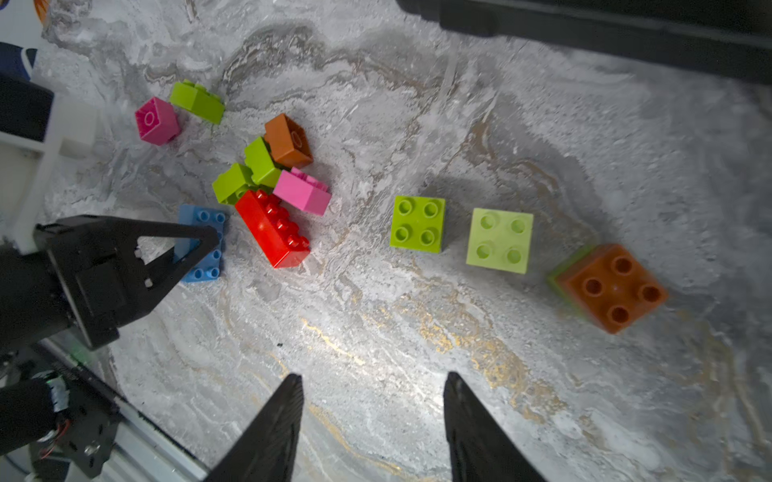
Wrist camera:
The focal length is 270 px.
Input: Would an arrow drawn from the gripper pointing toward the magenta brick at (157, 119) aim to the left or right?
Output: left
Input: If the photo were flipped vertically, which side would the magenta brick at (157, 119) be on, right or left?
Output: left
